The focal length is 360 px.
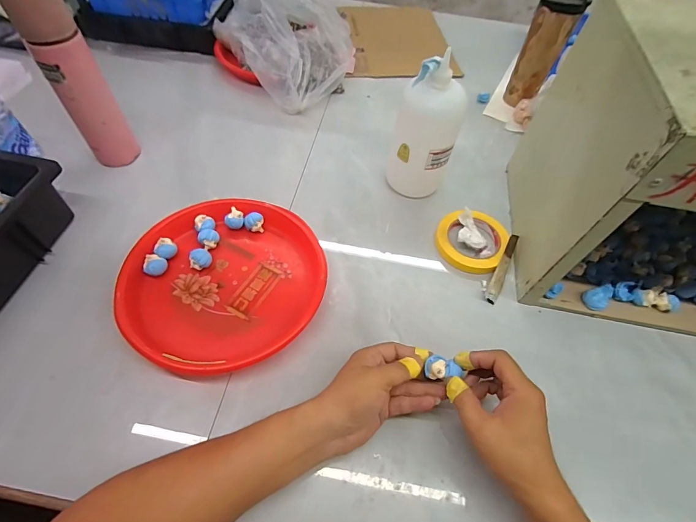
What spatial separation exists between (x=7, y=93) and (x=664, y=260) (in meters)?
1.27

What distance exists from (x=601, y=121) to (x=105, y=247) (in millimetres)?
627

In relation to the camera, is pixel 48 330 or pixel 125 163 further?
pixel 125 163

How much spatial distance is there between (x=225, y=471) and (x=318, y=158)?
0.49 metres

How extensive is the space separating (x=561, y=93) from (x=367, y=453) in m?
0.53

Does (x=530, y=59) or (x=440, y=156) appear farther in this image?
(x=530, y=59)

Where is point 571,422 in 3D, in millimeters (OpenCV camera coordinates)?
(260, 188, 423)

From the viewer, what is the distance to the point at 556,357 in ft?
1.53

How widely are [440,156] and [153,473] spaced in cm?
50.4

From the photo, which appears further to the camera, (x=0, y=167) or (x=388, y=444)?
(x=0, y=167)

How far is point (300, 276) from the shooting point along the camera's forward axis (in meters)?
0.51

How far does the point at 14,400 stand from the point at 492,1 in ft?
7.39

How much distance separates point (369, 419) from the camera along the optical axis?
0.36 metres

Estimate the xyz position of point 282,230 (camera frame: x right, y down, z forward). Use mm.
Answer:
(-97, -45, 534)

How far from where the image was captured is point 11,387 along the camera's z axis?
40.4 cm

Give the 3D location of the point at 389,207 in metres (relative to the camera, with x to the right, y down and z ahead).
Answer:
(0.067, -0.087, 0.587)

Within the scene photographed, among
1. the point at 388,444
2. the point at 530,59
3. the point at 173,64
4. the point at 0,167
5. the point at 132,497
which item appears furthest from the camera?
the point at 173,64

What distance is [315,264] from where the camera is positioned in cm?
49.4

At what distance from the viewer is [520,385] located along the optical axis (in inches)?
13.44

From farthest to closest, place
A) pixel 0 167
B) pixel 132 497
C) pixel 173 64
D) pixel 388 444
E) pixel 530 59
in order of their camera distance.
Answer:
pixel 173 64 > pixel 530 59 > pixel 0 167 > pixel 388 444 > pixel 132 497

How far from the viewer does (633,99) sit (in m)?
0.34

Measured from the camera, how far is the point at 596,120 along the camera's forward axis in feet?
1.31

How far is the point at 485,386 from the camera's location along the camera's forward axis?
40.7 cm
